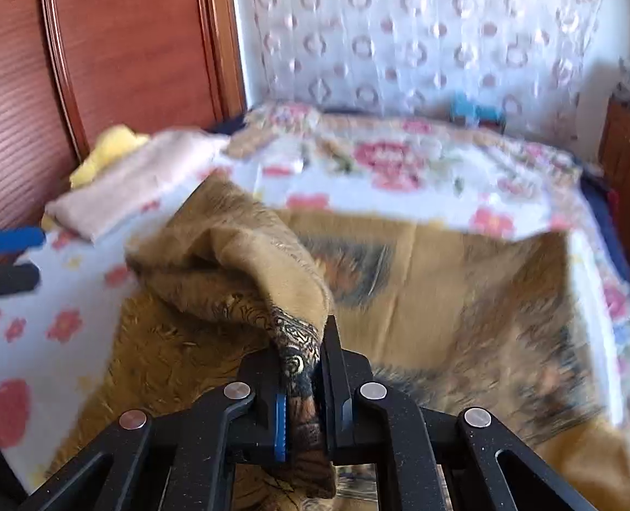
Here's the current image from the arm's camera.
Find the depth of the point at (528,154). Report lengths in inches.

Estimated at 44.2 in.

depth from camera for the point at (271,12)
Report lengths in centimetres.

About 178.6 cm from the camera.

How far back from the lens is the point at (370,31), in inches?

It's roughly 66.0 in from the lens.

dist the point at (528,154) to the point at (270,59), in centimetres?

About 171.8 cm, straight-line.

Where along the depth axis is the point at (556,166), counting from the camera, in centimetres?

I'd estimate 105.3 cm.

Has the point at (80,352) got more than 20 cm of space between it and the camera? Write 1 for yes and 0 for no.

1

